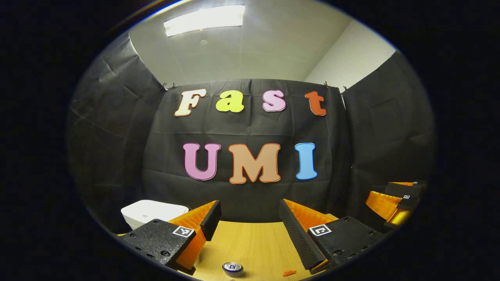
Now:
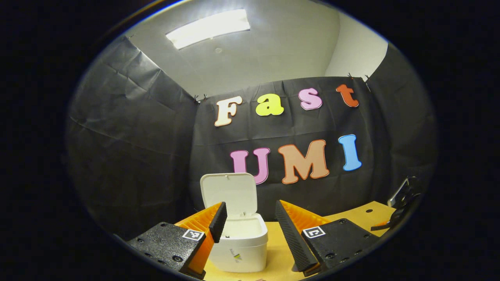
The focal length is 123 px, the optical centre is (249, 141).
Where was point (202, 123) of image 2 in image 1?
[163, 111]
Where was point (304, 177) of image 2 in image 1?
[252, 179]
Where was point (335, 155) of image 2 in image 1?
[289, 161]
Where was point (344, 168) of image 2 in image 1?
[297, 176]
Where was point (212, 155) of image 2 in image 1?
[167, 144]
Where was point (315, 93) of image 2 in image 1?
[281, 96]
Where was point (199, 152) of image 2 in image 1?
[156, 141]
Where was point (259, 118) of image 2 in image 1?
[217, 113]
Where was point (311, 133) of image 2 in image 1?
[266, 135]
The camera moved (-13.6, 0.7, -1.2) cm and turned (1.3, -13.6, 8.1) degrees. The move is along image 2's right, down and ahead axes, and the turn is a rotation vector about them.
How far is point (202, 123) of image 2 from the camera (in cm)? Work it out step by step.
In image 1: (163, 111)
Lens distortion: too large to triangulate
Depth ≈ 109.2 cm
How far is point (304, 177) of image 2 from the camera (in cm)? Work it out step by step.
In image 1: (252, 179)
Lens distortion: too large to triangulate
Depth ≈ 74.8 cm
